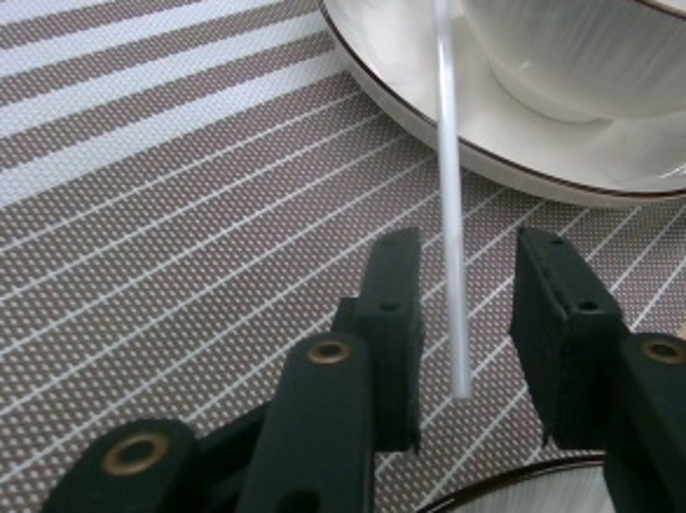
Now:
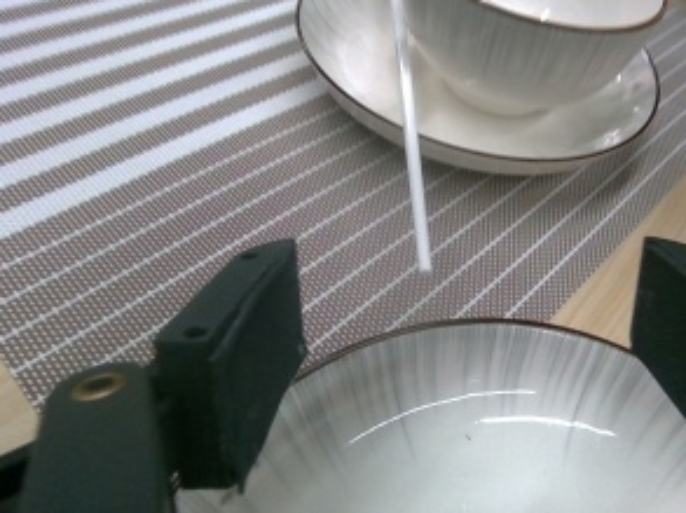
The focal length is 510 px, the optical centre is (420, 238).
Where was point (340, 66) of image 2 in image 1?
[364, 38]
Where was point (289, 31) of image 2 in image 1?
out of view
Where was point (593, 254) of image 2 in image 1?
[671, 309]
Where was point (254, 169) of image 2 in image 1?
[245, 171]
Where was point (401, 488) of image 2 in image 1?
out of view
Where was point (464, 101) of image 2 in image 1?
[515, 99]
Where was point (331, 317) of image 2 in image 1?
hidden
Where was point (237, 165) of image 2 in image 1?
[223, 162]
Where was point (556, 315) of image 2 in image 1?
hidden
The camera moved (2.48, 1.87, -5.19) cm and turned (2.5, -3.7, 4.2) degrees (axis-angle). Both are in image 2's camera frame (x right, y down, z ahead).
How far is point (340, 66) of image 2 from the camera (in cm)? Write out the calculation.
Match in image 1: (364, 38)
Lens distortion: small
Without the rotation = (364, 38) rotated by (-2.5, 3.7, -4.2) degrees = (384, 68)
Shift in x = 384 − 340 = 44 px
Pixels from centre = 384 − 420 = -36 px
Depth = (focal length × move right − pixels from centre × move ahead) / shift = (510 × 2.48 − (-36) × (-5.19)) / 44 = (1264.8 − 186.84) / 44 = 1077.96 / 44 = 24.5 cm
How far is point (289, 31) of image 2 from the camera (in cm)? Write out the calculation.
Match in image 1: out of view, so can't triangulate
Depth ≈ 27.8 cm
